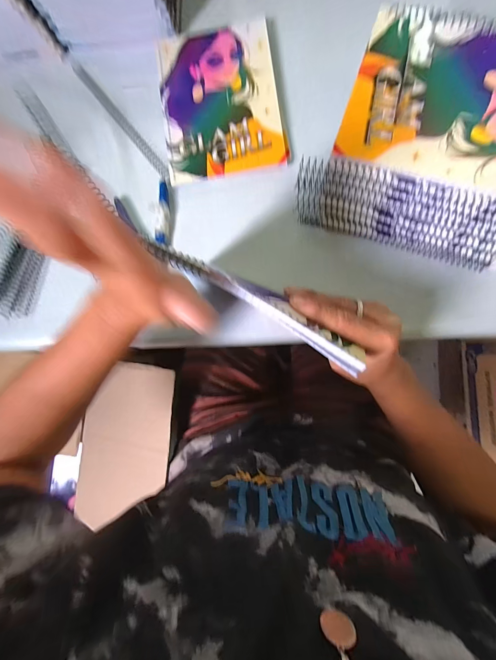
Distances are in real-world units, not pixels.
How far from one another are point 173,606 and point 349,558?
0.375 feet

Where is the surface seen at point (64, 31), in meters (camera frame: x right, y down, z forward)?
(-0.240, -0.389, 0.390)

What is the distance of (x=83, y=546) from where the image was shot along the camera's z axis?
0.195 m

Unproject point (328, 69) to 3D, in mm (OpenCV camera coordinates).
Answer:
(103, -334, 382)

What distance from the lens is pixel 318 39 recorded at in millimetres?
388

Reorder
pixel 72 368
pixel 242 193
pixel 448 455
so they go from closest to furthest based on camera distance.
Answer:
pixel 72 368 < pixel 448 455 < pixel 242 193

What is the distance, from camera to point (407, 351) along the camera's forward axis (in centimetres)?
108.7

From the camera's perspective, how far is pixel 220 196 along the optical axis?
371 mm

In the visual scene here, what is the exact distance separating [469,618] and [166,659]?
0.530ft

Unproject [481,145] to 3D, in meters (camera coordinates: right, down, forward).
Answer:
(0.198, -0.157, 0.254)

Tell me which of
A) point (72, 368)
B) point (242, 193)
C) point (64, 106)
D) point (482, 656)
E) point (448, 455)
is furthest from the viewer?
point (64, 106)

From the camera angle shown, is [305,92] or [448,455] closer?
[448,455]

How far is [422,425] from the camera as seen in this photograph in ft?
0.908

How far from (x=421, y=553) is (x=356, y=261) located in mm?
279

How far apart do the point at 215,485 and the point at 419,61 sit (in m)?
0.407

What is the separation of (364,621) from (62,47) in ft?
2.185

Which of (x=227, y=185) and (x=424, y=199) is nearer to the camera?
(x=424, y=199)

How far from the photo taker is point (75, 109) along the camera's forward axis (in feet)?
1.343

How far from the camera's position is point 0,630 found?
136 mm

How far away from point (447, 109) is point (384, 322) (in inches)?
7.76

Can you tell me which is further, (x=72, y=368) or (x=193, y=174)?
(x=193, y=174)

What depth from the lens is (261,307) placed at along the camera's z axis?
0.729 ft

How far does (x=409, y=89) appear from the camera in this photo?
0.868ft
